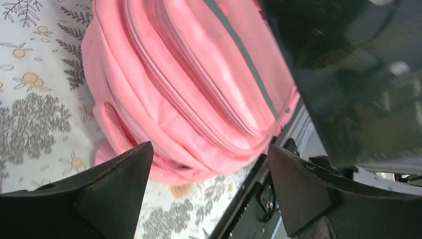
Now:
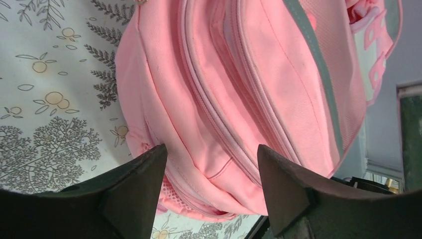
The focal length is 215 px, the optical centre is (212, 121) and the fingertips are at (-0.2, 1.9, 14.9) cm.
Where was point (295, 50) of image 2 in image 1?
[212, 26]
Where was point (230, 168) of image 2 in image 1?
[179, 120]
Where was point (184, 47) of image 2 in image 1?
[129, 23]
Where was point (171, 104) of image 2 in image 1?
[126, 67]
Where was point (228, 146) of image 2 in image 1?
[174, 101]
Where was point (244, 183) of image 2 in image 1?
[194, 136]
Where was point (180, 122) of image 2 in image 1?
[134, 81]
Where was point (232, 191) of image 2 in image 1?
[183, 141]
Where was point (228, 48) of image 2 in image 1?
[161, 24]
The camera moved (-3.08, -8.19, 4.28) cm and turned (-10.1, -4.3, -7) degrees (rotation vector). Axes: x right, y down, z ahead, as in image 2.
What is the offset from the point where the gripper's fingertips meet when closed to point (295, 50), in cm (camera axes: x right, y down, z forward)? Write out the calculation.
In image 1: (212, 26)
Lens distortion: small
With the camera's turn undone = (212, 26) rotated by (10.1, 4.3, 7) degrees = (244, -22)
Parallax in y = -22 − 50 = -72 px
Pixels from centre = -22 − 121 = -143 px
Depth = (focal length × move down − pixels from centre × move ahead) ÷ parallax = (215 × (-8.19) − (-143) × 4.28) ÷ (-72) = (-1760.85 − (-612.04)) ÷ (-72) = -1148.81 ÷ (-72) = 16.0 cm
Right of the camera ≈ 6.3 cm
Down from the camera ≈ -5.4 cm
Offset = (right, down, depth) − fingertips = (6.3, -5.4, 16.0) − (-0.2, 1.9, 14.9) = (6.5, -7.3, 1.1) cm
Between the fingers? no
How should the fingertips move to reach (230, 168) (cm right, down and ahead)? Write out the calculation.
In image 1: (179, 120)
Lens distortion: small
With the camera's turn undone = (179, 120) rotated by (10.1, 4.3, 7) degrees = (198, 79)
Parallax in y = 79 − 168 = -89 px
Pixels from centre = 79 − 121 = -42 px
Depth = (focal length × move down − pixels from centre × move ahead) ÷ parallax = (215 × (-8.19) − (-42) × 4.28) ÷ (-89) = (-1760.85 − (-179.76)) ÷ (-89) = -1581.09 ÷ (-89) = 17.8 cm
Right of the camera = (x − centre x) × depth ÷ focal length = (230 − 212) × 17.8 ÷ 215 = 1.5 cm
Down from the camera = (y − centre y) × depth ÷ focal length = (168 − 121) × 17.8 ÷ 215 = 3.9 cm
Offset = (right, down, depth) − fingertips = (1.5, 3.9, 17.8) − (-0.2, 1.9, 14.9) = (1.7, 2.0, 2.9) cm
Between the fingers? no
